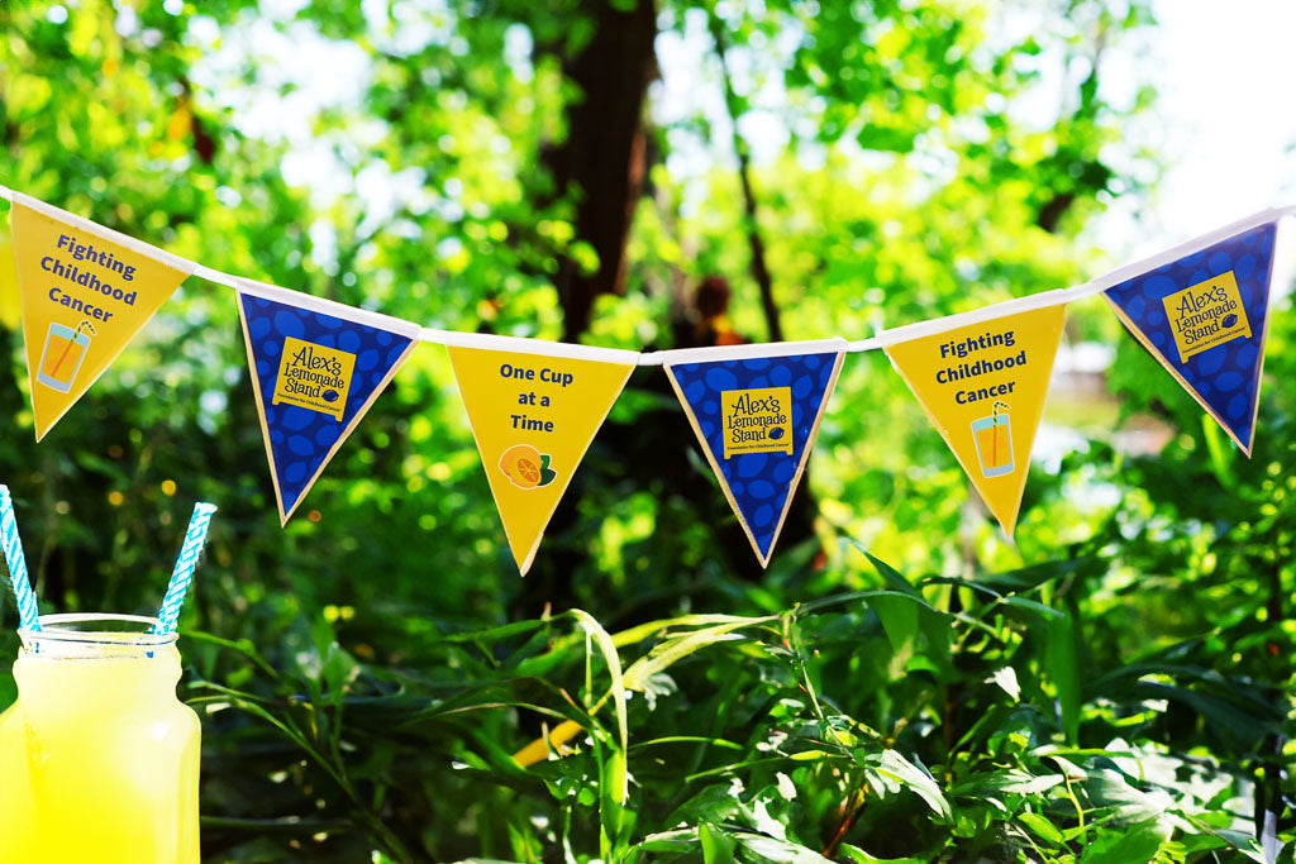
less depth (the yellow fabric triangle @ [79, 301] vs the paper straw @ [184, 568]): The paper straw
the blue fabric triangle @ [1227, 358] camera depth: 865 millimeters
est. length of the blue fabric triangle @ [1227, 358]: 119 millimeters
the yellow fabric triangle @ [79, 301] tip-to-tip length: 127 millimeters
